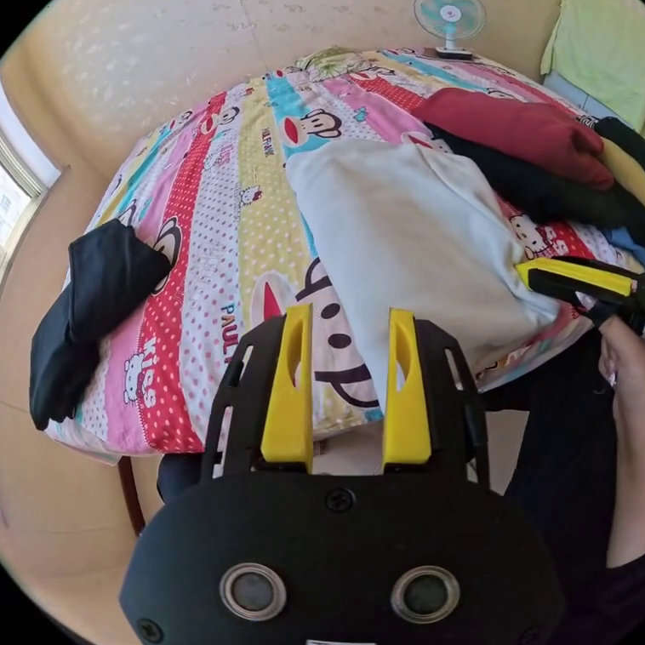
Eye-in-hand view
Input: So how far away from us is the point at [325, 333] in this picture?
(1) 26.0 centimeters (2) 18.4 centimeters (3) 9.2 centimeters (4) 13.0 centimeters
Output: 1
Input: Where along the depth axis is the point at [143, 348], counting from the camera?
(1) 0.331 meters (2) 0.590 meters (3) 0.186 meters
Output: 1
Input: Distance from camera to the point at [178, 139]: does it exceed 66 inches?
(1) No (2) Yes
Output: 1
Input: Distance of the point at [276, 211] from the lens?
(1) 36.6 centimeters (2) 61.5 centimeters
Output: 1
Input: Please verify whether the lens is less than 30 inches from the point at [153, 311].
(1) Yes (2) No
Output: 1
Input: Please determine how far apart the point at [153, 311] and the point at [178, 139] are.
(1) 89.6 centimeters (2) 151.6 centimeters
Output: 1
